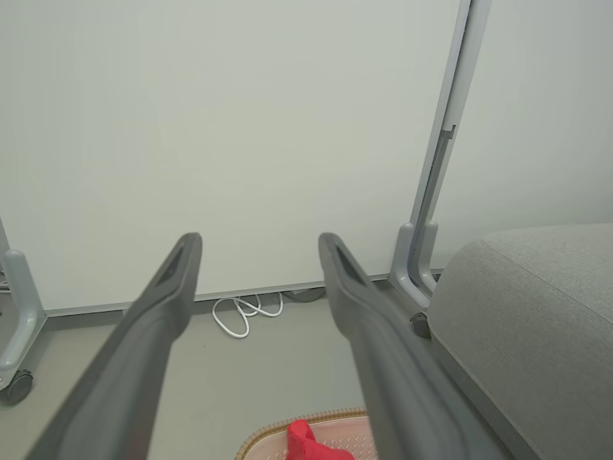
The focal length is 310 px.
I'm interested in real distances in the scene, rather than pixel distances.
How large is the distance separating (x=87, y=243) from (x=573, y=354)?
0.86 m

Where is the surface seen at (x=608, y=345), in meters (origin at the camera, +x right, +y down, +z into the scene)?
(0.368, 0.141, 0.405)

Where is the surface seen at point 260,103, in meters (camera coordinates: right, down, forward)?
(-0.093, -0.261, 0.630)

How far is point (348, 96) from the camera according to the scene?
685mm

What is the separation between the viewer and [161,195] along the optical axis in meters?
0.65

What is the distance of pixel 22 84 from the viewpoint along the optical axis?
1.567 ft

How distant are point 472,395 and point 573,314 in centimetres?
25.2

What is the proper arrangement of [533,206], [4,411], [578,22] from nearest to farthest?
[4,411], [578,22], [533,206]

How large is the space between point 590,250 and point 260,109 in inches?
24.95

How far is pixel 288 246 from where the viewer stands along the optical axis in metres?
0.81

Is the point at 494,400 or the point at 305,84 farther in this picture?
the point at 305,84

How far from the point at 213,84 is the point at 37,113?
0.33 meters

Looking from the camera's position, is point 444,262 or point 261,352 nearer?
point 261,352

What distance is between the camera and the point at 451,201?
91.6cm

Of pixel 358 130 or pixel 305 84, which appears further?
pixel 358 130

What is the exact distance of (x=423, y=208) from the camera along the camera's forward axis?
0.90 metres

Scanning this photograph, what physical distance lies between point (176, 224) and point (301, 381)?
0.44 metres

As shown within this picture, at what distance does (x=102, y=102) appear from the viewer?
533mm

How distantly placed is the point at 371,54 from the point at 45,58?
62.4cm

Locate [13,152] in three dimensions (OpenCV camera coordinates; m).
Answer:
(-0.554, -0.147, 0.516)

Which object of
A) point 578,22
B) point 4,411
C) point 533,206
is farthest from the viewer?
point 533,206

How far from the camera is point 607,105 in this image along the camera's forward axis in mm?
912

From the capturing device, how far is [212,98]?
59.5 centimetres
